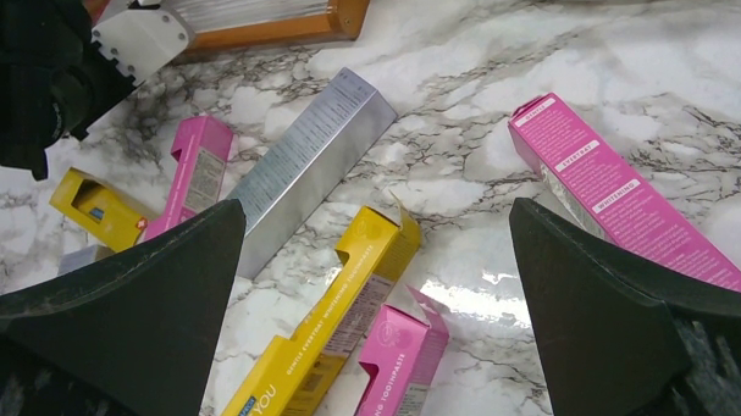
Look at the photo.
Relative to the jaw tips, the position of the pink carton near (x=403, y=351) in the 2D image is lower.
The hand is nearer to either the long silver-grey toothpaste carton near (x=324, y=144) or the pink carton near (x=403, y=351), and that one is the pink carton.
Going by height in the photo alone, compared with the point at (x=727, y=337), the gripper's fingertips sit higher.
